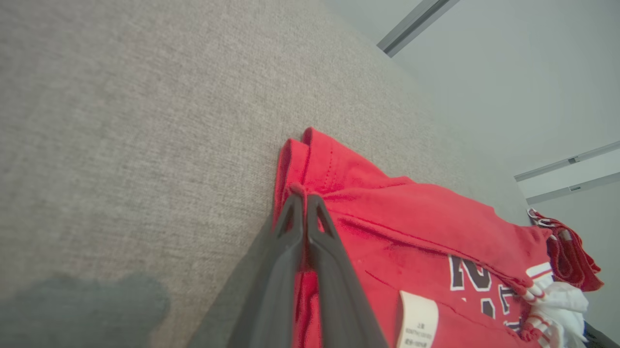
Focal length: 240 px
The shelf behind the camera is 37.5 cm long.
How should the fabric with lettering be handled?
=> Pinch it gently by an edge and lift it slowly so it doesn't snag or stretch.
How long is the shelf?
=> 37.5 cm
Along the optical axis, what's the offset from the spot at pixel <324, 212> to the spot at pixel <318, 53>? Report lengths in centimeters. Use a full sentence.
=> Along the optical axis, the spot at pixel <318, 53> is offset behind the spot at pixel <324, 212> by 9.3 cm.
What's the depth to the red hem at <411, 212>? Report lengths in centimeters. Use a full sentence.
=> Seen from the camera, the red hem at <411, 212> lies at a depth of 13.9 cm.
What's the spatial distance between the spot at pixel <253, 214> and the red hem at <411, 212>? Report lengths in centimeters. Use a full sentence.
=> distance from the spot at pixel <253, 214> to the red hem at <411, 212> is roughly 9.3 cm
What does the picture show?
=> A dark two-fingered gripper is at a red garment with dark and white markings, lying on a plain grey-beige surface with more cloth at the right.
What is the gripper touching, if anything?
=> The gripper's fingertips appear to be pinching or touching a fold of red fabric.
